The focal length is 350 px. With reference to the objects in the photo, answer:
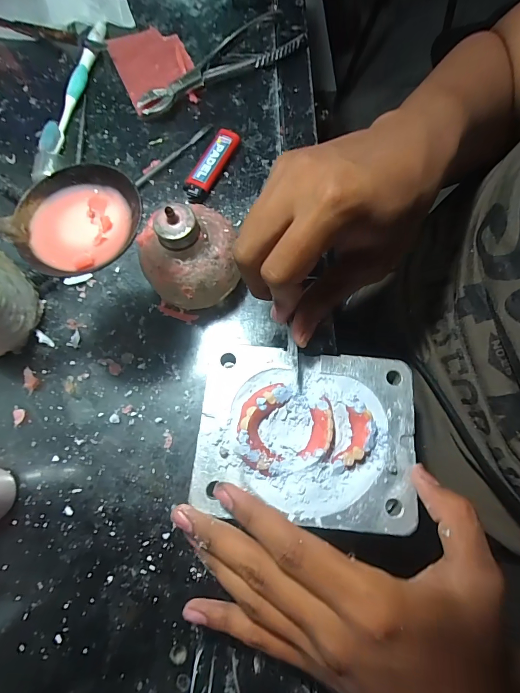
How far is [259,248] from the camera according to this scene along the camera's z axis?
0.631 feet

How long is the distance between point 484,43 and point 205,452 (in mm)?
396

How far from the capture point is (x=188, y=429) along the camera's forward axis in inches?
10.39

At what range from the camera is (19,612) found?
0.229m

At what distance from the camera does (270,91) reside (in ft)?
1.168

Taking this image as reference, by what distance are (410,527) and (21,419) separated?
0.283 metres

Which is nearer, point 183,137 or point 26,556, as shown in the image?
point 26,556

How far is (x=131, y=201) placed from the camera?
0.200m

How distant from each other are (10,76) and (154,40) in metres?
0.156

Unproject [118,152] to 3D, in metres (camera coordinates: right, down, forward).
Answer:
(-0.138, -0.189, 0.340)

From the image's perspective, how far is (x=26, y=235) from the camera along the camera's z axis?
196mm

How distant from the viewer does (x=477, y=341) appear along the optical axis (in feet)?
0.851

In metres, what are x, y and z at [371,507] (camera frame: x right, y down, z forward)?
(0.069, 0.099, 0.214)

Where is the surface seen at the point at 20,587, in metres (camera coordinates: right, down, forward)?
(-0.160, 0.162, 0.234)

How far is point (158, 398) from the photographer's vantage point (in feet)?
0.885

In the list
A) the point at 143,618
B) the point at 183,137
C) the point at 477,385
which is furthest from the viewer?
the point at 183,137

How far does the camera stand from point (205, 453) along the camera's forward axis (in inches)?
8.60

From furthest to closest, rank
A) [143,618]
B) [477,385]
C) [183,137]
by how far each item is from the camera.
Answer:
[183,137]
[477,385]
[143,618]

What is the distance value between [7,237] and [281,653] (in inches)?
10.63

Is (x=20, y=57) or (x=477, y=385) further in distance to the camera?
(x=20, y=57)

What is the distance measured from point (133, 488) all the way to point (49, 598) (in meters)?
0.083

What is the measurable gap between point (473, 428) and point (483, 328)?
7.8 centimetres

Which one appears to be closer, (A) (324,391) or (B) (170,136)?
(A) (324,391)
